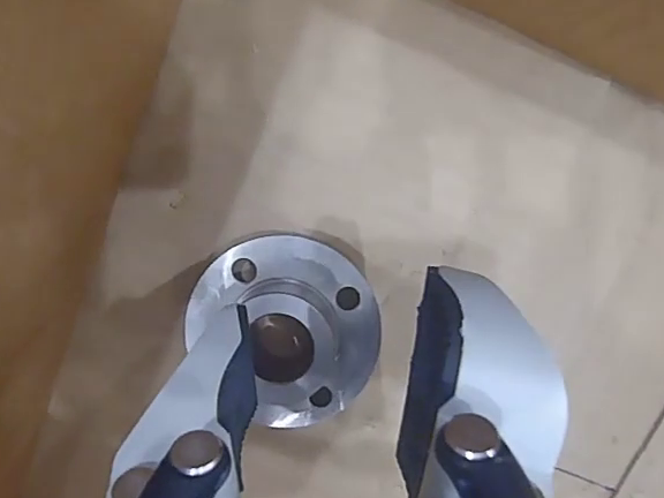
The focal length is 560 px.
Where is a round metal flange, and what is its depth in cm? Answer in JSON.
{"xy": [311, 307], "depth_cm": 14.8}
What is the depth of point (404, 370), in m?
0.168
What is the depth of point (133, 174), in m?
0.158
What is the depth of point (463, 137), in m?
0.154
